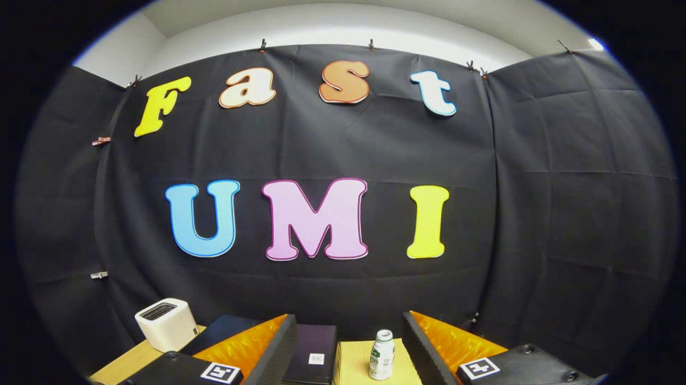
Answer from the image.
Need depth of point column 405, row 123 from the camera. Tell me briefly.
=> Its depth is about 87.4 centimetres.
Judging by depth only, is point column 465, row 117 nearer to the viewer than point column 239, row 262?
=> Nope
I need the actual distance from point column 465, row 117 to point column 291, row 94, not the on-screen one. Tell me briefly.
=> roughly 76.9 centimetres
At what distance from the camera does point column 372, row 257 appear? Tell me briefly.
=> It's about 80.8 centimetres away.
What is the direct line distance between point column 239, row 262 and point column 405, row 123? Tell me briefly.
=> About 88.9 centimetres apart.
Need depth of point column 536, row 132 from the camera. Tell me briefly.
=> That's 70.0 centimetres.
Tell me how far into the scene point column 291, row 94 sits, measured from the camera. Tell me briefly.
=> 81.4 centimetres from the camera.
